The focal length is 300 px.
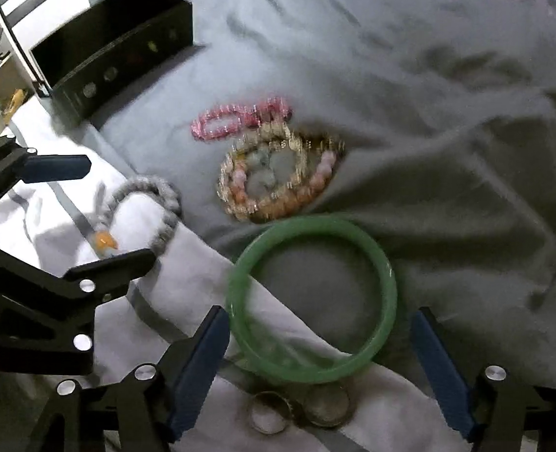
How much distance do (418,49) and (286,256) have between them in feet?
0.655

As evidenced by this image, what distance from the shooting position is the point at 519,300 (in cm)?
8.7

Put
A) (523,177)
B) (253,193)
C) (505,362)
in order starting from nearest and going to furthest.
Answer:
(505,362) → (523,177) → (253,193)

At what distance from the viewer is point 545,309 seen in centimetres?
8.6

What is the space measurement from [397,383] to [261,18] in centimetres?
34.8

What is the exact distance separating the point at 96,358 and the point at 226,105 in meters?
0.188

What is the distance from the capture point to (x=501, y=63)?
16.2 cm

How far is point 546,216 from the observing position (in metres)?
0.105

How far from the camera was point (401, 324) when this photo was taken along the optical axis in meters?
0.110

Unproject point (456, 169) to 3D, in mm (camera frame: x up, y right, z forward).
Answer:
(26, 79, 117)

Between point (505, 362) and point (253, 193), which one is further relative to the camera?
point (253, 193)

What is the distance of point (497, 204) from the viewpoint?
10.6 centimetres

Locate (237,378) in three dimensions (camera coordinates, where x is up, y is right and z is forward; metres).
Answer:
(-0.064, -0.019, 0.116)

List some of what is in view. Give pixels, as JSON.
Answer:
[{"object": "green bangle", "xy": [313, 298]}]

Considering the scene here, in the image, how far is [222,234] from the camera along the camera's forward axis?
0.497 ft

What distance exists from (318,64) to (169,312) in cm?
19.6

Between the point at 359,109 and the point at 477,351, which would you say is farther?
the point at 359,109

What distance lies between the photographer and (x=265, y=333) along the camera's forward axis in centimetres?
12.1
